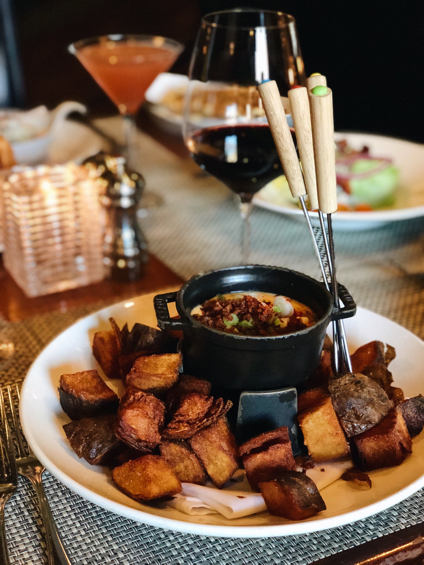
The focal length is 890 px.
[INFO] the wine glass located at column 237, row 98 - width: 3.7 inches
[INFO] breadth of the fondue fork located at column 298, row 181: 0.6 inches
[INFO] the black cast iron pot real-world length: 4.9 inches
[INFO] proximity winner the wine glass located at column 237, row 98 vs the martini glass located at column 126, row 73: The wine glass
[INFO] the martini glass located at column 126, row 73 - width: 3.8 inches
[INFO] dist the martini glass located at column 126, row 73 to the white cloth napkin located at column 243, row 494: 25.2 inches
